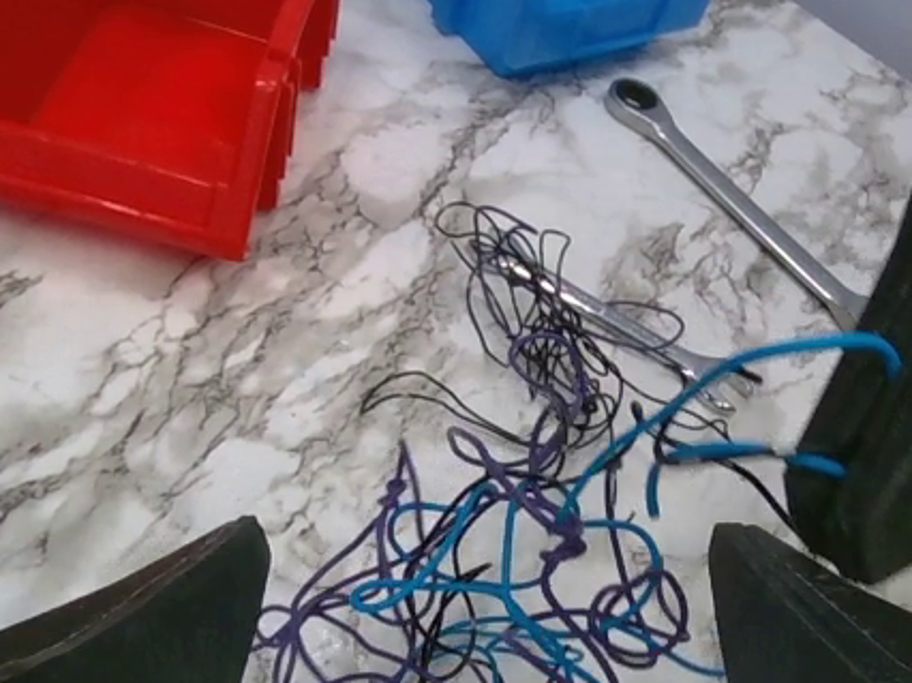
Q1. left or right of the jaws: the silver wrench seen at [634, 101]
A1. right

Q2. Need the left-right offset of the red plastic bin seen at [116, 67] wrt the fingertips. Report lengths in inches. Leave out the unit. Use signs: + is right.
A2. -7.3

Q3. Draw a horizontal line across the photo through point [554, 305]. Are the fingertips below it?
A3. yes

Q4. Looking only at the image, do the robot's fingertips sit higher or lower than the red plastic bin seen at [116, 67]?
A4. lower

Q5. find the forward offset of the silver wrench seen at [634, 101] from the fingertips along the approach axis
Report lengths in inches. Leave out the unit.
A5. 15.1

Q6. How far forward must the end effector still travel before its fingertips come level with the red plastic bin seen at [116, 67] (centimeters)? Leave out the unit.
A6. 30.1

